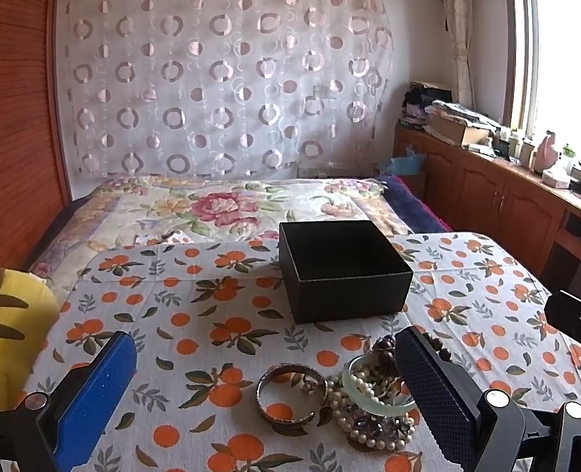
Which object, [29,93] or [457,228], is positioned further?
[457,228]

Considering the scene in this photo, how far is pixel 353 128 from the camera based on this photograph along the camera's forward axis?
218.5 cm

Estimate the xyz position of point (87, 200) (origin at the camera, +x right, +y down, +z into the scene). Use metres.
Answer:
(-0.848, -0.154, 1.161)

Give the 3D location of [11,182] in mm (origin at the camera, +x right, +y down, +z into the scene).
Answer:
(-870, -177, 721)

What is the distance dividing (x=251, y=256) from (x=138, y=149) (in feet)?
6.276

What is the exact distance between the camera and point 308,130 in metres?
2.165

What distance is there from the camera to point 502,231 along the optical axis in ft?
4.501

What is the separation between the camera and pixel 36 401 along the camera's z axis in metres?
0.053

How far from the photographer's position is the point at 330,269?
402 mm

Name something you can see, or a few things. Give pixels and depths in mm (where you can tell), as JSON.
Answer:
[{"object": "silver bangle", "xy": [292, 392]}, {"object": "pale green jade bangle", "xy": [377, 396]}, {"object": "floral bedspread", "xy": [234, 204], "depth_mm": 1259}, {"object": "orange-print cloth", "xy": [215, 460], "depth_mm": 189}]

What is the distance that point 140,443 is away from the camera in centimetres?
19.0

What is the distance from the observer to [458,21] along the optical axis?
5.333 feet

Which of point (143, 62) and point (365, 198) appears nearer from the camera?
point (365, 198)

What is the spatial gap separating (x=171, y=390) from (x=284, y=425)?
0.335ft

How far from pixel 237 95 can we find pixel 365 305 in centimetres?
195.6

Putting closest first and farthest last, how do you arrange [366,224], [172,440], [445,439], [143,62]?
1. [445,439]
2. [172,440]
3. [366,224]
4. [143,62]

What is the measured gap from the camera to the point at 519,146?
147.9cm

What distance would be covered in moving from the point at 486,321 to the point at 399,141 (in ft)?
7.032
